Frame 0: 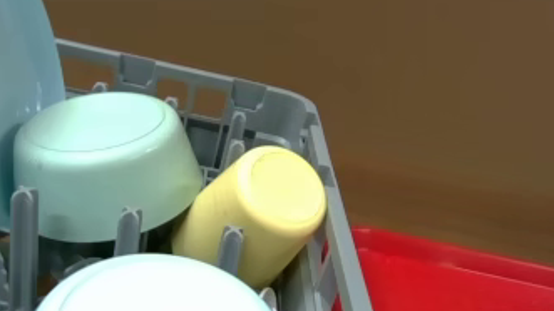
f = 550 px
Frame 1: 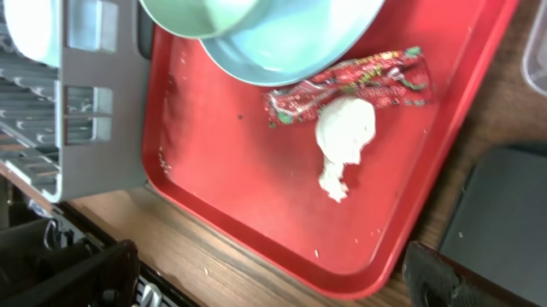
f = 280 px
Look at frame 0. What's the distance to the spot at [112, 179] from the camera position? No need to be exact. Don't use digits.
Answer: Twenty-nine centimetres.
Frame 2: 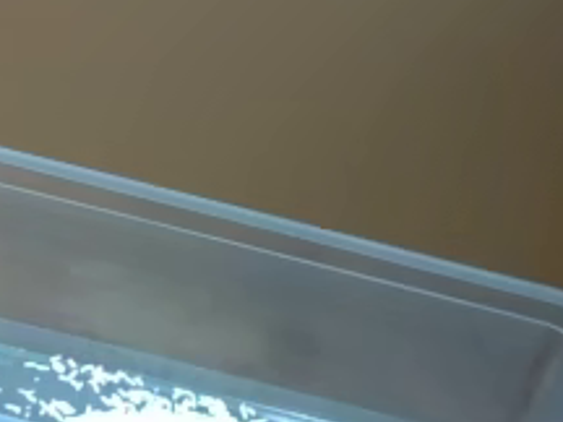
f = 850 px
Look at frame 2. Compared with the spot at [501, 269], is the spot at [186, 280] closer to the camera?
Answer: Yes.
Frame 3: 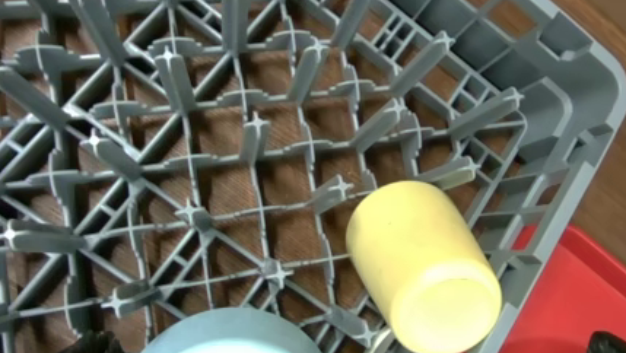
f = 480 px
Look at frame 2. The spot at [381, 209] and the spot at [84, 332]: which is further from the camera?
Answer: The spot at [381, 209].
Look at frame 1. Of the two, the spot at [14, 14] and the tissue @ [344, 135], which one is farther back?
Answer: The spot at [14, 14].
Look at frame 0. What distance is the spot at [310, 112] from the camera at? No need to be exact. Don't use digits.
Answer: Forty-four centimetres.
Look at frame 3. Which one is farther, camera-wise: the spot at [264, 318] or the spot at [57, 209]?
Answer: The spot at [57, 209].
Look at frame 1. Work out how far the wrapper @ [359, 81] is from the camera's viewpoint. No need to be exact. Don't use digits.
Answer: Twenty centimetres.
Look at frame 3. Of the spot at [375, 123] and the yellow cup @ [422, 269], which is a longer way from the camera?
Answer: The spot at [375, 123].
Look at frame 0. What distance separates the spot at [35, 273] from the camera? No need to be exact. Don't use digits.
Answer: Twenty-eight centimetres.
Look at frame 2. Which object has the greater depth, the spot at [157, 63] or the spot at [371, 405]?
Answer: The spot at [157, 63].
